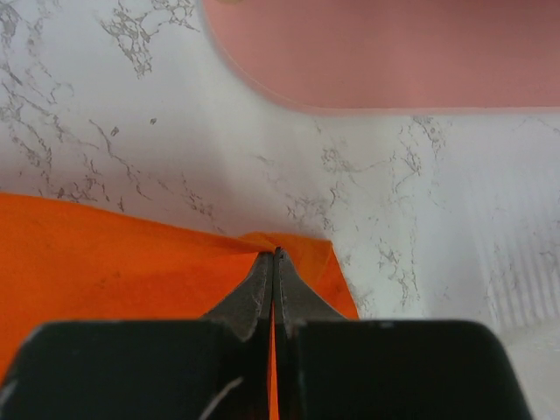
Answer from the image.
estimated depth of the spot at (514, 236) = 0.286 m
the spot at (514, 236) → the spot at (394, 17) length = 0.203 m
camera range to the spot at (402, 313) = 0.266 m
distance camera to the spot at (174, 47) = 0.249 m
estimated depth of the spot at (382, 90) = 0.242 m
